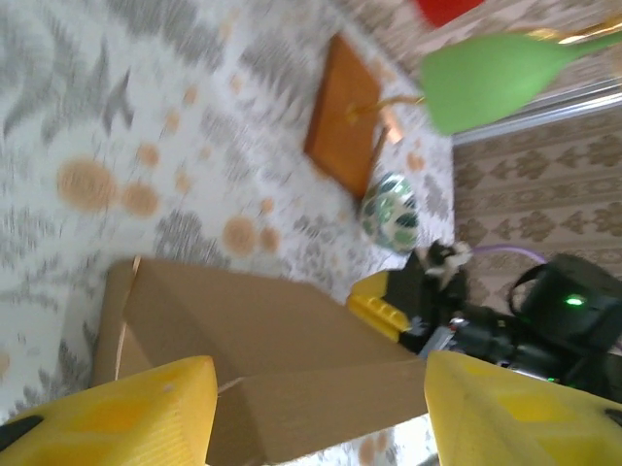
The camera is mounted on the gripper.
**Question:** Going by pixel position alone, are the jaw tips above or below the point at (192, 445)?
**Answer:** The jaw tips appear above the point at (192, 445) in the photo.

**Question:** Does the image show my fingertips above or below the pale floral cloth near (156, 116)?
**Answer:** In the image, the fingertips are below the pale floral cloth near (156, 116).

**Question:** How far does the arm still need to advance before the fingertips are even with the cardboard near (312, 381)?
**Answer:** 80 mm or so.

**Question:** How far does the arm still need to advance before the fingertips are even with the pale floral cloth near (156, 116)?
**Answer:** 272 mm or so.

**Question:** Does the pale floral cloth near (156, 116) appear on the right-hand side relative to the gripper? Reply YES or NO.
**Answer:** NO

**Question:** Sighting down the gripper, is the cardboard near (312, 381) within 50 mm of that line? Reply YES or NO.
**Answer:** NO

